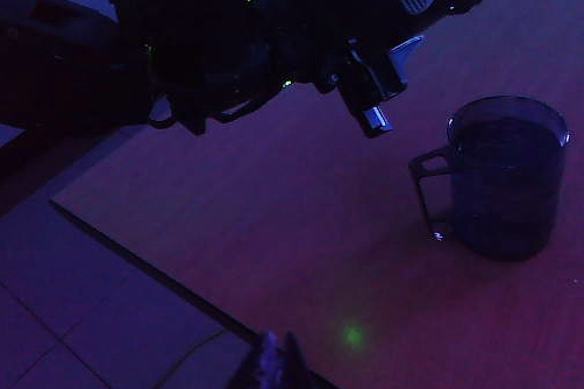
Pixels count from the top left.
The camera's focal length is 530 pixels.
fingertip distance (the cup) (centimeters): 27.5
